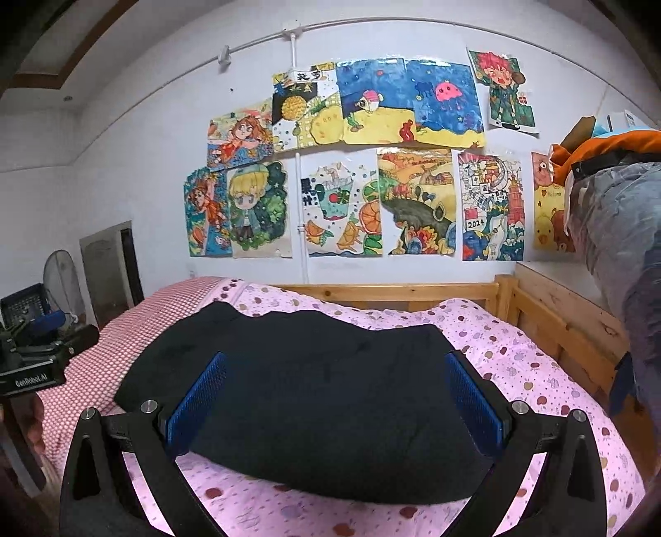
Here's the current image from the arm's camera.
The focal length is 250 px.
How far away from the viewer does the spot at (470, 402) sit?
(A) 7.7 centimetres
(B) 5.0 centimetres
(A)
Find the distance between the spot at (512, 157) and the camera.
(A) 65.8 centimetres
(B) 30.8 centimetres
(A)
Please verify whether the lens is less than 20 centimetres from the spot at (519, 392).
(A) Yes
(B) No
(B)
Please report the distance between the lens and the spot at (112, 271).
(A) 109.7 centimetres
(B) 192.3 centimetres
(A)
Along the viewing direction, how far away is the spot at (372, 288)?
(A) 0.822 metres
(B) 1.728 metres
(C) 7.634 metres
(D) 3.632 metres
(A)
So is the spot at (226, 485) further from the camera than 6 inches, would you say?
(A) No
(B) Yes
(B)
